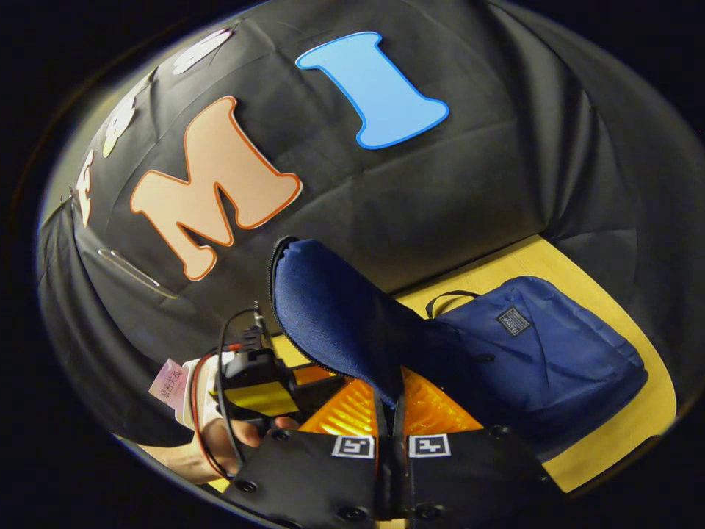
How far is it from pixel (230, 281) over to pixel (427, 98) (millimeters)?
approximately 567 mm

Which one is less deep in the scene, pixel (451, 186) or pixel (427, 98)?
pixel (427, 98)

Estimate the distance between the camera and pixel (385, 143). [millimeters]
approximately 320 mm

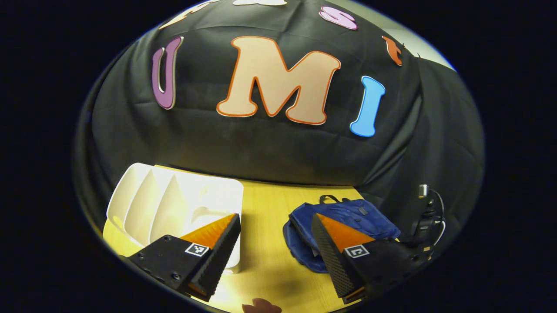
How far is it from pixel (184, 240) over to pixel (190, 245) (millimeters)?
approximately 9 mm

Estimate the distance between the camera and pixel (190, 245). [millimeters]
approximately 65 mm

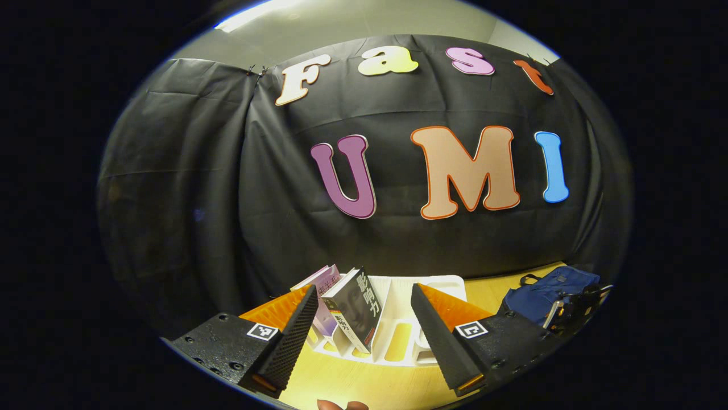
How far is it from pixel (313, 251) over to pixel (441, 185) (millimeters)?
approximately 600 mm

Estimate the distance between the camera and pixel (501, 181). [millimeters]
approximately 429 mm

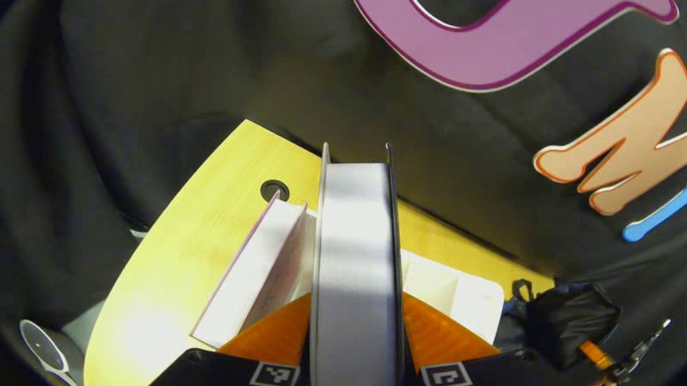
How far is it from pixel (353, 188) over to pixel (550, 196) (millimeters)?
approximately 385 mm

Estimate the distance between the camera and pixel (550, 196). [millimeters]
approximately 349 mm

